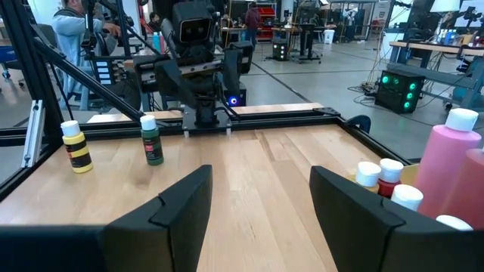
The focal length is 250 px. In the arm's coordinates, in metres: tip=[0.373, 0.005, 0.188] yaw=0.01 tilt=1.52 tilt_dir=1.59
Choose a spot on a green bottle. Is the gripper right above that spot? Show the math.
Green bottle: pixel (150, 132)
Going straight down, the gripper lands: below the picture
Gap right in the picture ≈ -0.191 m
Gap up in the picture ≈ 0.341 m
Picture right, in the arm's axes = (cos(yaw), sin(yaw)) = (cos(0.01), sin(0.01)) = (1.000, 0.010)
Picture up, in the arm's axes = (-sin(yaw), cos(yaw)) = (-0.010, 1.000)
Move = gap right · picture right + gap up · picture up = -0.191 · (1.000, 0.010) + 0.341 · (-0.010, 1.000) = (-0.194, 0.339) m
Target = tip + move = (0.373, 0.005) + (-0.194, 0.339) = (0.179, 0.344) m
Distance to move = √((-0.194)² + 0.339²) = 0.391 m
Lined up (within 0.02 m)? 0.391 ≥ 0.02, so no
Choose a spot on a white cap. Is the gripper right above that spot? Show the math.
White cap: pixel (463, 117)
Going straight down, the gripper lands: below the picture
Gap right in the picture ≈ 0.266 m
Gap up in the picture ≈ 0.197 m
Picture right, in the arm's axes = (cos(yaw), sin(yaw)) = (cos(0.01), sin(0.01)) = (1.000, 0.010)
Picture up, in the arm's axes = (-sin(yaw), cos(yaw)) = (-0.010, 1.000)
Move = gap right · picture right + gap up · picture up = 0.266 · (1.000, 0.010) + 0.197 · (-0.010, 1.000) = (0.264, 0.200) m
Target = tip + move = (0.373, 0.005) + (0.264, 0.200) = (0.637, 0.205) m
Distance to move = √(0.264² + 0.200²) = 0.331 m
Lined up (within 0.02 m)? 0.331 ≥ 0.02, so no
